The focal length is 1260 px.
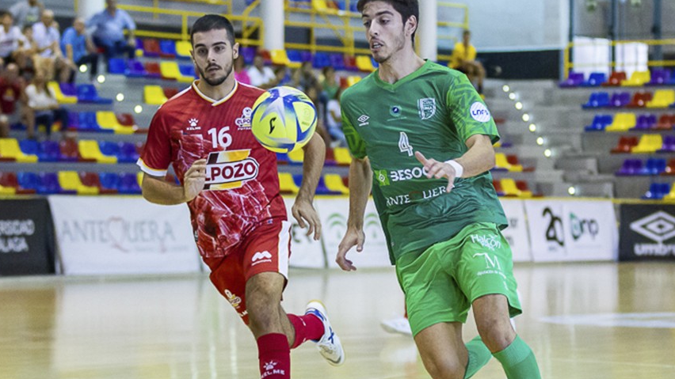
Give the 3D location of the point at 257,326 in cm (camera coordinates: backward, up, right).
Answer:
(-652, -71, -42)

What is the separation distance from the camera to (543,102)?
3217 cm

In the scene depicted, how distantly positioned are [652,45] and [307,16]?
10314 millimetres

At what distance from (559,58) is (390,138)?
1152 inches

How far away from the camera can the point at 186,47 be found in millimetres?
26615

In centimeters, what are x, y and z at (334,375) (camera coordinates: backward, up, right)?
(-867, -128, -2)

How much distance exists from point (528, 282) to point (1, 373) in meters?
11.0

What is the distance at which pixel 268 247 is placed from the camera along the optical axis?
671 cm

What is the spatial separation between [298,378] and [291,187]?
14711mm

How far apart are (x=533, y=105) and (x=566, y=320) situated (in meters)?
19.9

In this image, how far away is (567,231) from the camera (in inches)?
990

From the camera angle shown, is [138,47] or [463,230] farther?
[138,47]

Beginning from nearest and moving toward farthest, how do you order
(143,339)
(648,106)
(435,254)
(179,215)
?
(435,254)
(143,339)
(179,215)
(648,106)

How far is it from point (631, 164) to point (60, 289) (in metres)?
16.7

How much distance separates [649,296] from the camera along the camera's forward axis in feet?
53.2

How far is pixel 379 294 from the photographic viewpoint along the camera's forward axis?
53.0 feet

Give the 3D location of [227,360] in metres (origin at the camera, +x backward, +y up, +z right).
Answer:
(-9.43, -1.28, -0.82)

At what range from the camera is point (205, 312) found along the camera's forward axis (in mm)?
13501

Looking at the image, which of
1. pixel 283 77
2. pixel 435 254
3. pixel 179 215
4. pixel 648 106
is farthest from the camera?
pixel 648 106

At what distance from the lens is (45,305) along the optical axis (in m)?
14.3

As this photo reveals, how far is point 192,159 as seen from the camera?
22.5 ft

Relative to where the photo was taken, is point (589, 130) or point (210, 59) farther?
point (589, 130)

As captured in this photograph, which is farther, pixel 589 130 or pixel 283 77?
pixel 589 130
